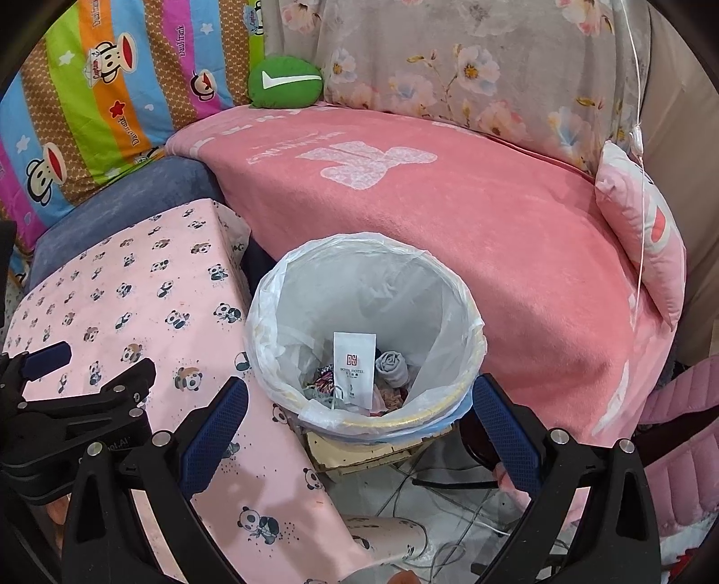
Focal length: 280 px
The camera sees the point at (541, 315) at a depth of 284 millimeters.
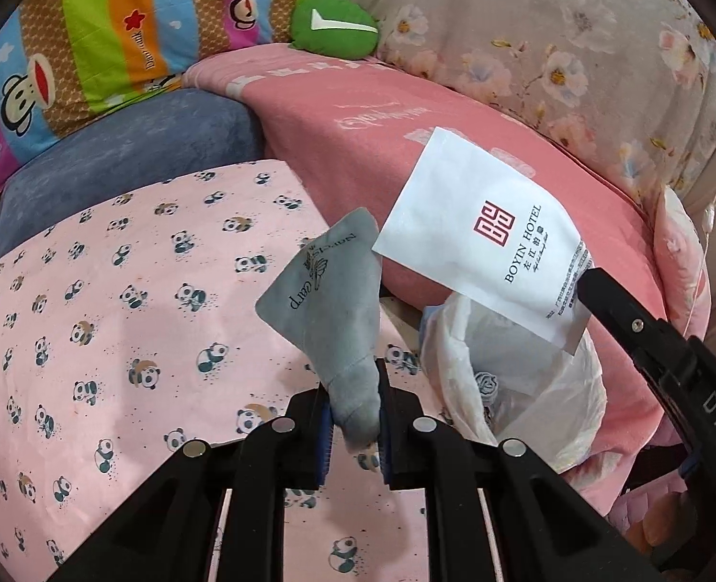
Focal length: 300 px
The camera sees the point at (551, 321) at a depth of 114 millimeters.
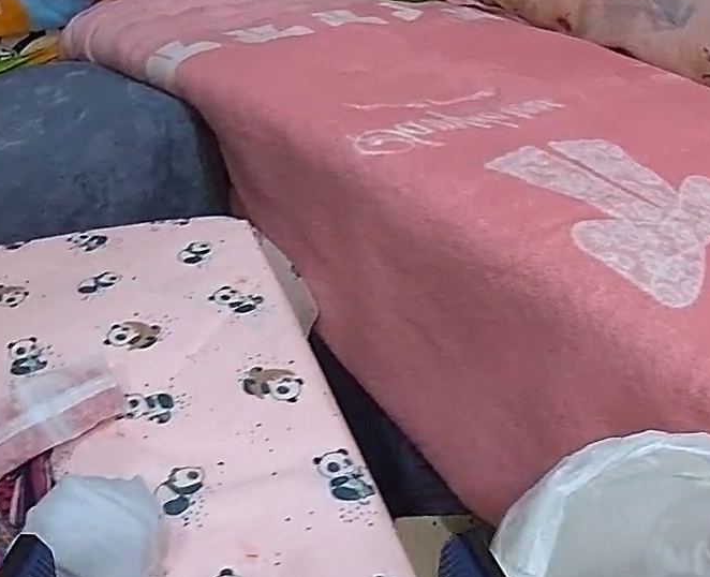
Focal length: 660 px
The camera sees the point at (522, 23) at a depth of 1150 millimeters.
